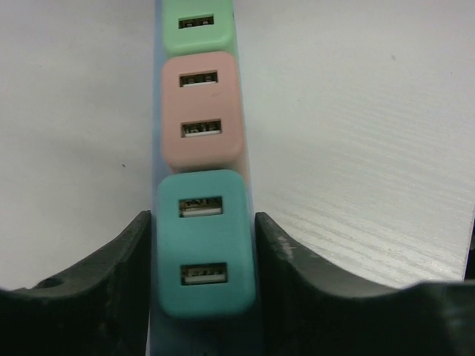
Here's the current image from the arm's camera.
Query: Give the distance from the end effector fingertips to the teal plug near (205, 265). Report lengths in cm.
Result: Around 6.0 cm.
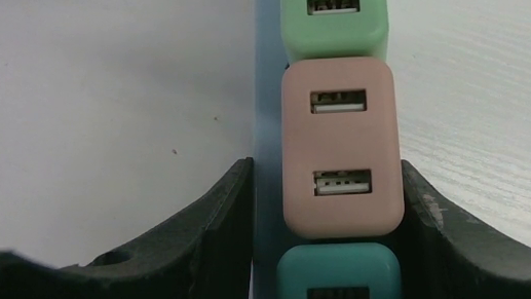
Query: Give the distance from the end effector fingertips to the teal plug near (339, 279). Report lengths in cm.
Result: Around 6.1 cm.
